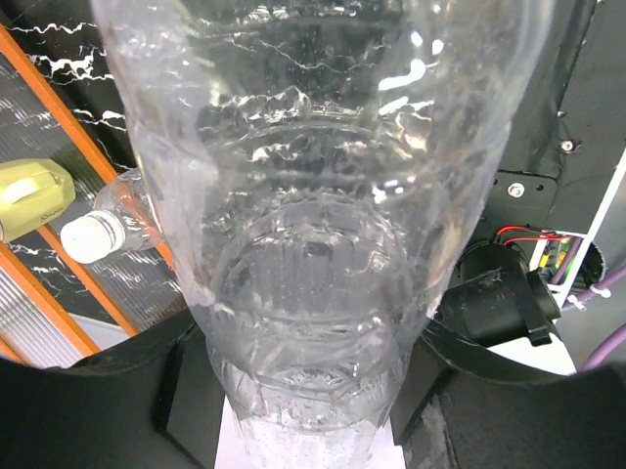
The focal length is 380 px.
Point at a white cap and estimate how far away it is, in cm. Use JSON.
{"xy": [94, 234], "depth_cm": 25.5}
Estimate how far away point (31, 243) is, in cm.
58.4
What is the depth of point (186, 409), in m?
0.08
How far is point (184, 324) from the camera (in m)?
0.09
